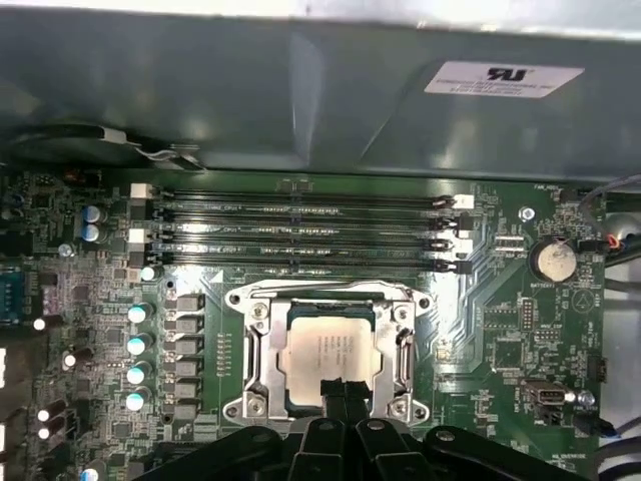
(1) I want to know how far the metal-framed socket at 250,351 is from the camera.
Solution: Roughly 19.4 centimeters.
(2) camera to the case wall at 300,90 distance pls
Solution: It's 10.5 centimeters away.
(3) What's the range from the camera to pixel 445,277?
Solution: 20.3 centimeters.
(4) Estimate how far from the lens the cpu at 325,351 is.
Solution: Looks like 19.2 centimeters.
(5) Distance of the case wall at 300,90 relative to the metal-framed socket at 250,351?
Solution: Roughly 13.2 centimeters in a straight line.
